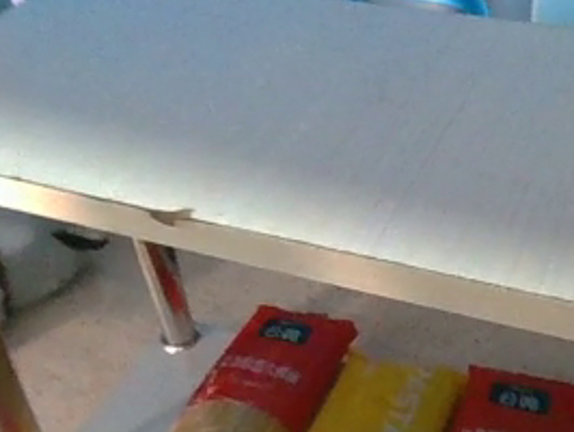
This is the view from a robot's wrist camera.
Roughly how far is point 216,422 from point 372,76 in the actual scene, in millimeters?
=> 273 millimetres
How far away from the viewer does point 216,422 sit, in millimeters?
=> 548 millimetres
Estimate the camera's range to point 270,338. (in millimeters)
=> 607 millimetres
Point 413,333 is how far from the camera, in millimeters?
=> 731 millimetres
